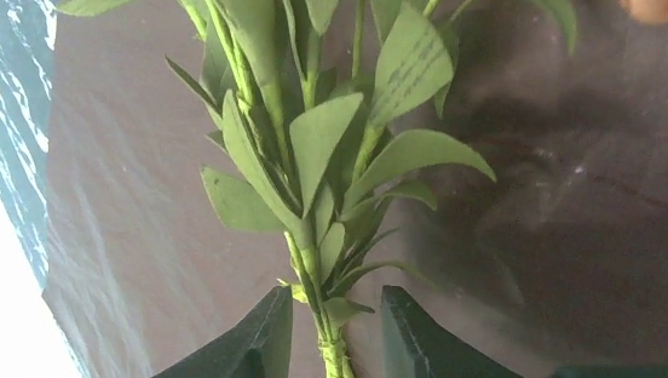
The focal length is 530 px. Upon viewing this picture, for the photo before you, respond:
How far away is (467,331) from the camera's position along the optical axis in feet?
0.505

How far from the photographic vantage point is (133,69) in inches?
9.21

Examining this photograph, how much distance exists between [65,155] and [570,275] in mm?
304

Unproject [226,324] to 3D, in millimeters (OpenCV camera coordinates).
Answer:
(-53, 67, 257)

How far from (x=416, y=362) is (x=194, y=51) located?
6.01 inches

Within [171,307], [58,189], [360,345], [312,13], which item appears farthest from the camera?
[58,189]

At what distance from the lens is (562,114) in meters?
0.115

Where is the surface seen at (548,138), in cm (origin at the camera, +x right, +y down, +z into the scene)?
(4.9, -1.1, 11.9)

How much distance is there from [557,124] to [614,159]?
1.4 centimetres

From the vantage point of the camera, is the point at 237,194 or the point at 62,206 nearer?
the point at 237,194

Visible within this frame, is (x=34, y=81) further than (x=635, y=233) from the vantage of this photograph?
Yes

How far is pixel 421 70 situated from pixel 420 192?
1.62 inches

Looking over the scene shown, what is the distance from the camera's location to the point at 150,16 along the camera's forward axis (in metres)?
0.211

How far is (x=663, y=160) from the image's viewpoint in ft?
0.342

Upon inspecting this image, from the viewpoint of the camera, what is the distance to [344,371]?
0.182m

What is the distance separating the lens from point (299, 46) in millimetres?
122

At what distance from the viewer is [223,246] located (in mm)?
233

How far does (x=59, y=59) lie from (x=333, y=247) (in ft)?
0.742

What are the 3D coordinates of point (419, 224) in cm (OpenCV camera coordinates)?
(2.5, 1.1, 15.3)

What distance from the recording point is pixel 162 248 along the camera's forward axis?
0.911ft

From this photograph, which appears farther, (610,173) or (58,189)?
(58,189)

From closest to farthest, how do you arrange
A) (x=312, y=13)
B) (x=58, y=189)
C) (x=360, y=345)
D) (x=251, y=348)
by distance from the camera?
(x=251, y=348) → (x=312, y=13) → (x=360, y=345) → (x=58, y=189)

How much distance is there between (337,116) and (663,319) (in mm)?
86
